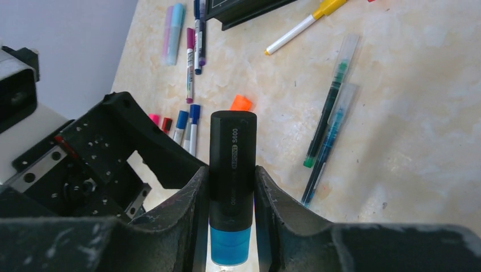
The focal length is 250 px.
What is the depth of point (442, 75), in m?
0.20
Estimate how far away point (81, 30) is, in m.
0.65
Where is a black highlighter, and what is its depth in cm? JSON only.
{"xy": [232, 124], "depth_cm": 12.5}
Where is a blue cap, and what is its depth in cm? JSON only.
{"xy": [194, 114], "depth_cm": 40.5}
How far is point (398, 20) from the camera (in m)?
0.22
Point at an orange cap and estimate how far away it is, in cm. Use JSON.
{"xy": [241, 104], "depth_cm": 32.9}
